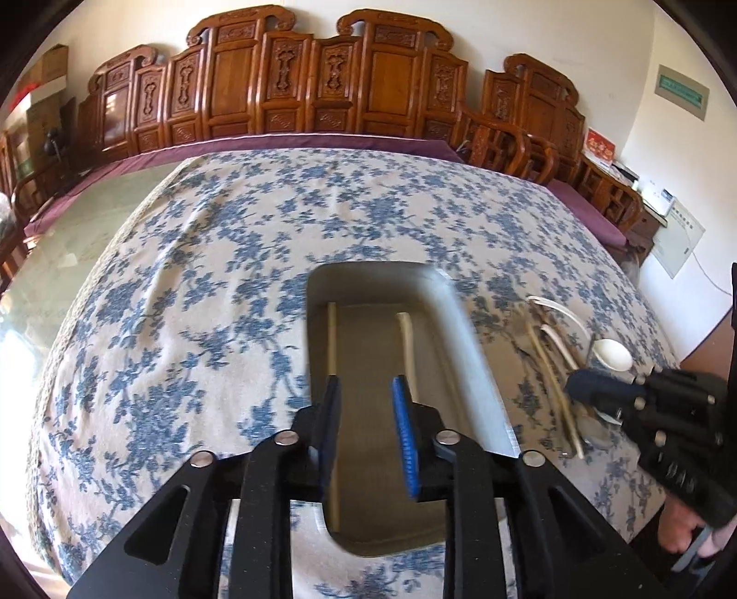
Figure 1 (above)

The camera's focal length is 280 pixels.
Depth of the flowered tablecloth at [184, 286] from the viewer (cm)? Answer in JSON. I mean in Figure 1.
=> {"value_cm": 26.2}
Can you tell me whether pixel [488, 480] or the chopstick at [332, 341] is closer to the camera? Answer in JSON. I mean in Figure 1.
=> {"value": "pixel [488, 480]"}
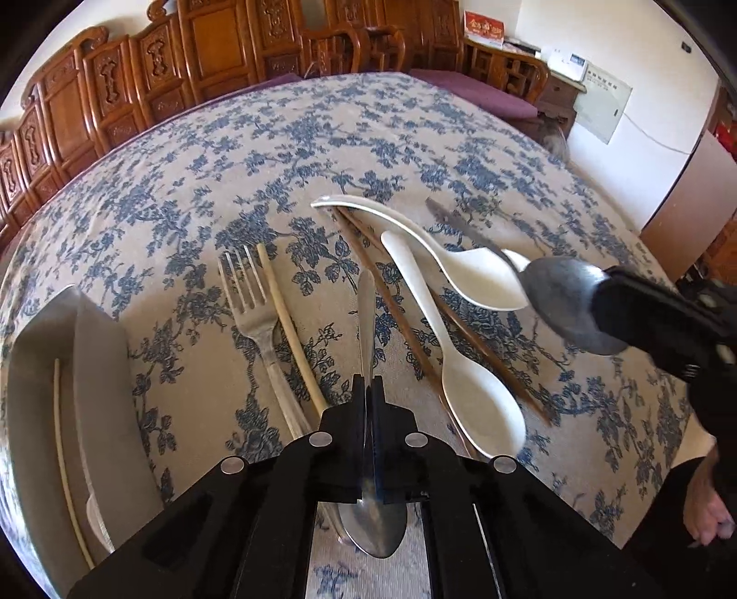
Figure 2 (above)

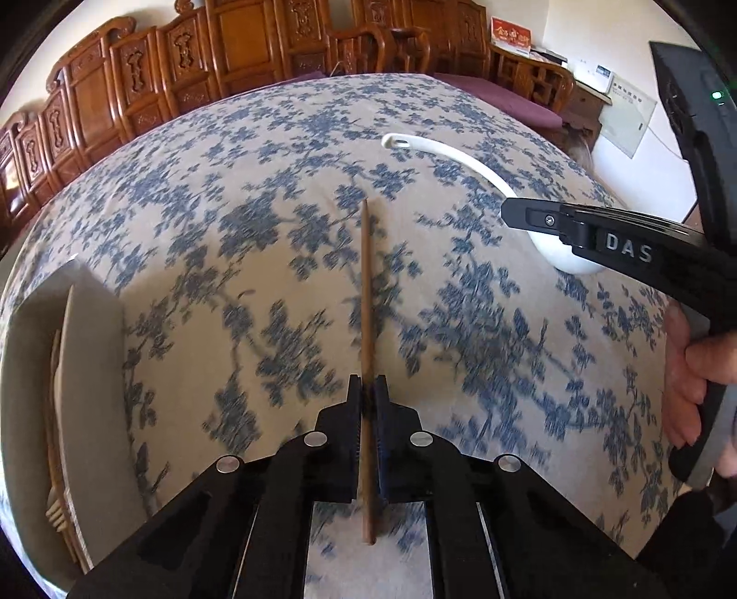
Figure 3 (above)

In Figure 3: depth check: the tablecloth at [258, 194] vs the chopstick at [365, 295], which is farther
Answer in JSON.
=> {"value": "tablecloth"}
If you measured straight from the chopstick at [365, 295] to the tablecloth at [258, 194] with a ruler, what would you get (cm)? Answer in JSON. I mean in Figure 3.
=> {"value_cm": 13.7}
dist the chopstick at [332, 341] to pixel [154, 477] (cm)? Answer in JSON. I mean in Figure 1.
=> {"value_cm": 19.1}
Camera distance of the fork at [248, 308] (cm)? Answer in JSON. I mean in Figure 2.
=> {"value_cm": 16.1}
